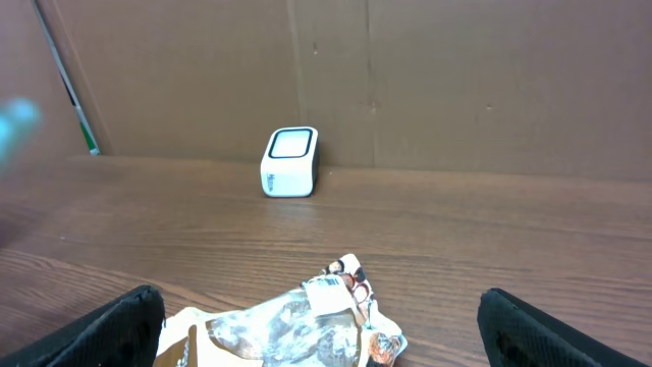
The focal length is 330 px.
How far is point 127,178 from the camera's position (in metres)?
0.730

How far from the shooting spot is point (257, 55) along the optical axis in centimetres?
64.6

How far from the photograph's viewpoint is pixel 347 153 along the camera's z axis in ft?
2.174

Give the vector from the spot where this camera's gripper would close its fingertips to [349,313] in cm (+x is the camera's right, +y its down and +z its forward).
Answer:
(2.4, 7.9, 19.2)

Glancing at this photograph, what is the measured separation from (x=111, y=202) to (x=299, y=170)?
37.6 centimetres

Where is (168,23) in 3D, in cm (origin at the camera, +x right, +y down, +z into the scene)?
(-32.8, -33.6, 69.7)

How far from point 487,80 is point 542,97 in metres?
0.084

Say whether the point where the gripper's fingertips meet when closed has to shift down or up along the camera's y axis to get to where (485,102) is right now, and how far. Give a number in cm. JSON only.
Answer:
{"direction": "up", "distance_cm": 16.3}

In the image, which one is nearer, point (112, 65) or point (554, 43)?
point (554, 43)

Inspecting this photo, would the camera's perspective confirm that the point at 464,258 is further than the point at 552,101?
No

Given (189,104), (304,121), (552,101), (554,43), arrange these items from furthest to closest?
(189,104) → (304,121) → (552,101) → (554,43)

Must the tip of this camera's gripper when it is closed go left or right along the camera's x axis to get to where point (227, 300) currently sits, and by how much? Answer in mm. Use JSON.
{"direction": "left", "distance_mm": 104}

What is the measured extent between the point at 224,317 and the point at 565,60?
21.85 inches

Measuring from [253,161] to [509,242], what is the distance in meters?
0.536

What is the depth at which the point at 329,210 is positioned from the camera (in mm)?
515

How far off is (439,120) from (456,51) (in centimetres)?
11.3

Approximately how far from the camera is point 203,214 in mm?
544

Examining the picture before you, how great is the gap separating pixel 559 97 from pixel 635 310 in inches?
12.57

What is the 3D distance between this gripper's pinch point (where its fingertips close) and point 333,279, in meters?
0.241

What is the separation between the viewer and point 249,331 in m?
0.289

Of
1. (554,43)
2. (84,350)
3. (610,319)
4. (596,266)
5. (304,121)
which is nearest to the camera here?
(84,350)

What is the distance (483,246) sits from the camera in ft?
1.303

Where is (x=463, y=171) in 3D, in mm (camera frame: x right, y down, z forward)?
(250, -19, 589)

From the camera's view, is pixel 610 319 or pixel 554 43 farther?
pixel 554 43

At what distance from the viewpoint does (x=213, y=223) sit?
512 mm

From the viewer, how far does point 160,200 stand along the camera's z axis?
0.611 m

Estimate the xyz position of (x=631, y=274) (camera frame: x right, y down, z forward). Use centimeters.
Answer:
(31.3, 9.4, 33.3)
